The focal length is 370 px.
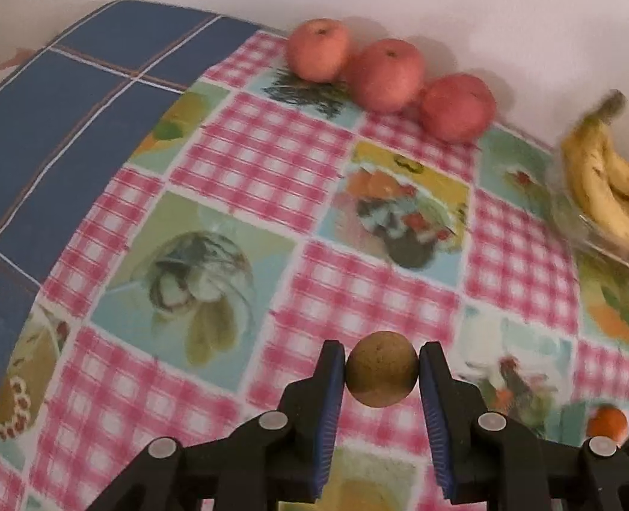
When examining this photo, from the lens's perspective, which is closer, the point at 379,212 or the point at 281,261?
the point at 281,261

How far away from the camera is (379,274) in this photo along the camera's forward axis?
0.867 ft

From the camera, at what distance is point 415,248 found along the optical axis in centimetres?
27.8

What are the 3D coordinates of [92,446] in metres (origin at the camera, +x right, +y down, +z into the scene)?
(-0.145, 0.117, 0.179)

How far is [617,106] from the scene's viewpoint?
230mm

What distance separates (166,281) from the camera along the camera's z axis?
0.24m

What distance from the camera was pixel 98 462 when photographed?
175 mm

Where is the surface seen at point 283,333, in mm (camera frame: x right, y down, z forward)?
(-21, 50, 236)

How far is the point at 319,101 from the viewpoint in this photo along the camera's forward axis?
0.35 metres

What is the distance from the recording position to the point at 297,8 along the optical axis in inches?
14.89

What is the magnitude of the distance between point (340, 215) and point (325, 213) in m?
0.01

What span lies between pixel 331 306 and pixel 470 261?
0.403 feet

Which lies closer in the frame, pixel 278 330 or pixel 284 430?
pixel 284 430

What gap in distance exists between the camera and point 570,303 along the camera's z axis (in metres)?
0.28

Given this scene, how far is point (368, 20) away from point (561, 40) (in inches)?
8.72

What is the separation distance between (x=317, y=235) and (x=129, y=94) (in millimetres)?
247

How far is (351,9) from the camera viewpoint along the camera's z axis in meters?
0.36

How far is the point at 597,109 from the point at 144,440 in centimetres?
44.6

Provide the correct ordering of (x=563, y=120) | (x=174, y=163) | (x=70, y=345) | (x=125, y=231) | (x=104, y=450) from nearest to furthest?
(x=104, y=450) < (x=70, y=345) < (x=125, y=231) < (x=174, y=163) < (x=563, y=120)

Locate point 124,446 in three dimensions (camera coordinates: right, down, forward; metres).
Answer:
(-0.122, 0.115, 0.184)

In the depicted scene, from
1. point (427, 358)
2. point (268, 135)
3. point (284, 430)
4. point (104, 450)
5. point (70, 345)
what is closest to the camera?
point (284, 430)

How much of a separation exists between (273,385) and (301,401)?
144mm
